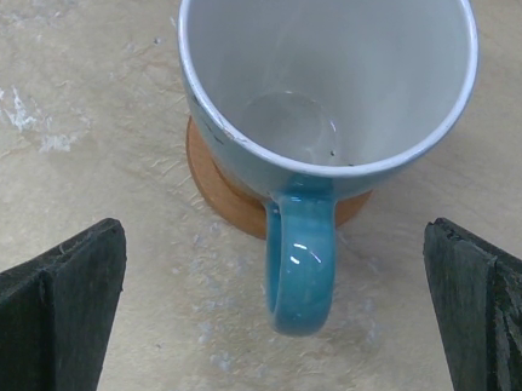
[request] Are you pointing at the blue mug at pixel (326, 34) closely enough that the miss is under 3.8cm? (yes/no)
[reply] Yes
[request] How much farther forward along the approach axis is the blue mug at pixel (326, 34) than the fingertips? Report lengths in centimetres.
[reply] 8.0
